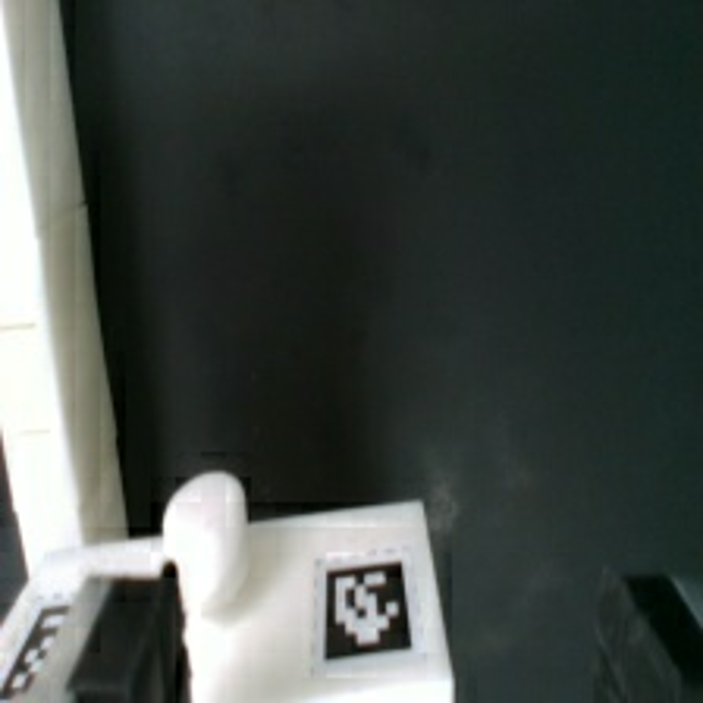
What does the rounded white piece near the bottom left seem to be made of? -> It looks like smooth white plastic, though it could be painted.
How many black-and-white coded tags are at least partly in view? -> Two
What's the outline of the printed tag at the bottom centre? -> Roughly square
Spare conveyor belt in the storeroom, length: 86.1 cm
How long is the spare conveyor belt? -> 86.1 cm
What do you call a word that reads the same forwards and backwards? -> A palindrome
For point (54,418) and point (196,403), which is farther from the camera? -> point (196,403)
